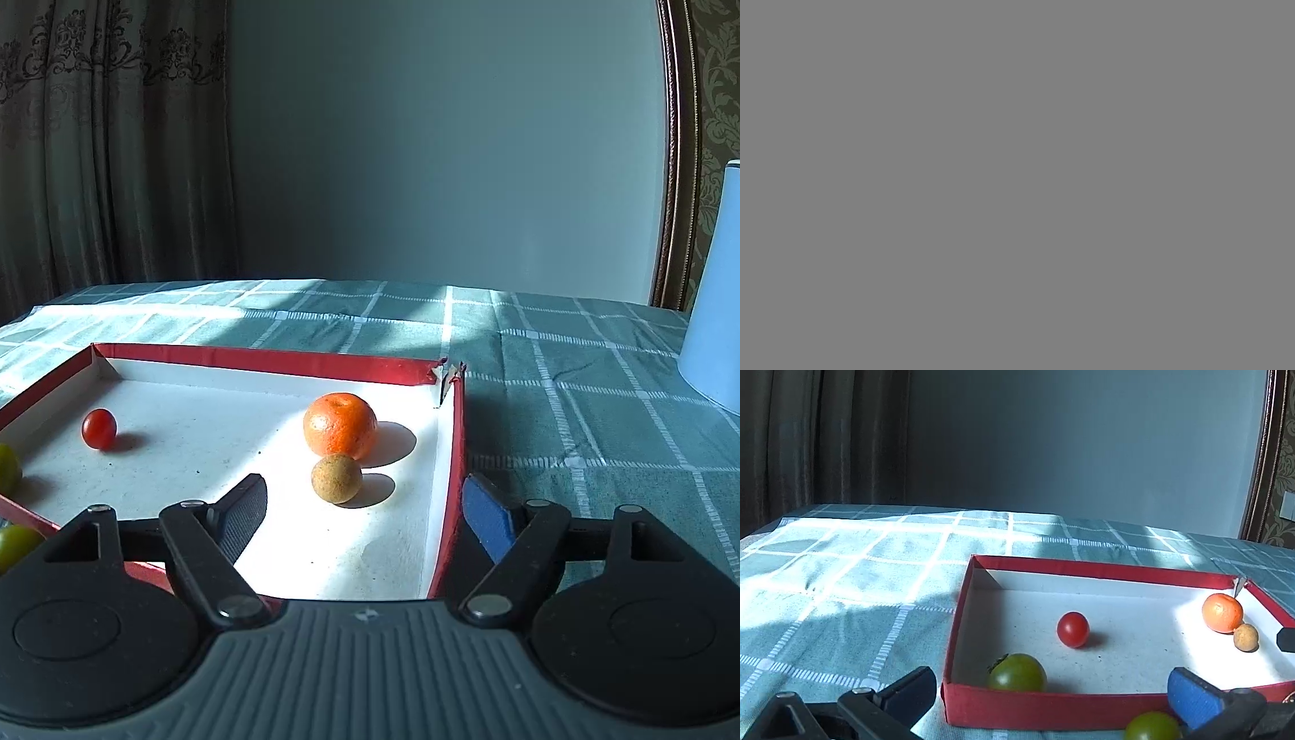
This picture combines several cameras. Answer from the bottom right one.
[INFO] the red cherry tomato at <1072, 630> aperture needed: 1.0 inches.
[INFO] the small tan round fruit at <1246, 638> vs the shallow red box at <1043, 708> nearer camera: The shallow red box.
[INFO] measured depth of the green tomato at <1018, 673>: 7.7 inches.
